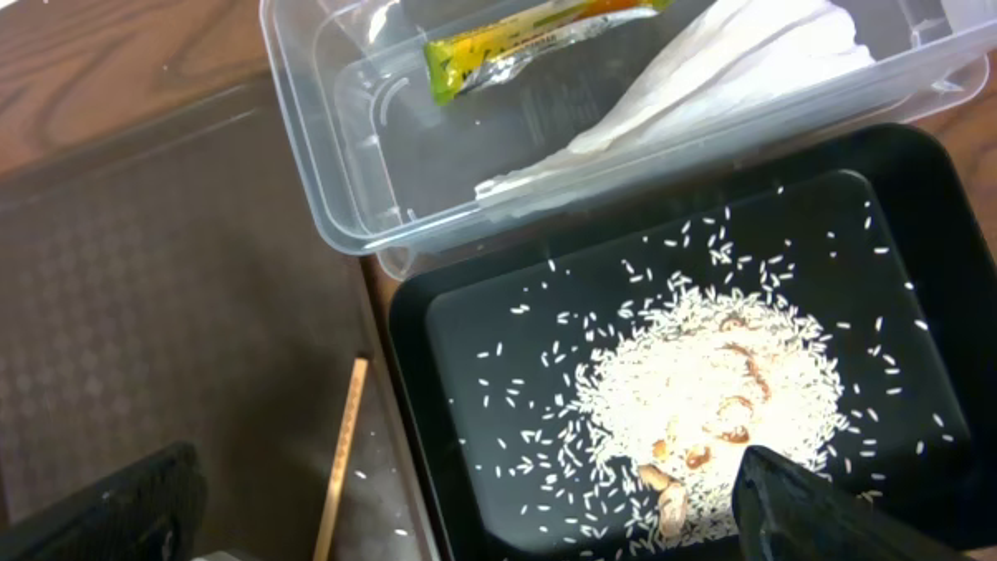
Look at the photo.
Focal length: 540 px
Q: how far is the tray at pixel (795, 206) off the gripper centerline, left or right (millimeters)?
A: right 175 millimeters
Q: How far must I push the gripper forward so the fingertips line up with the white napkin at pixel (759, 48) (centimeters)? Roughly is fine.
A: 23 centimeters
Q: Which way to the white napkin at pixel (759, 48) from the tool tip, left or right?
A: right
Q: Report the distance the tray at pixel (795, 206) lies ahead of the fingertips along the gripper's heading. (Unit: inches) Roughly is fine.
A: 8 inches
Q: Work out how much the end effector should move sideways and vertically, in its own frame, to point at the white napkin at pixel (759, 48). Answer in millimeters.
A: right 152 millimeters, up 73 millimeters
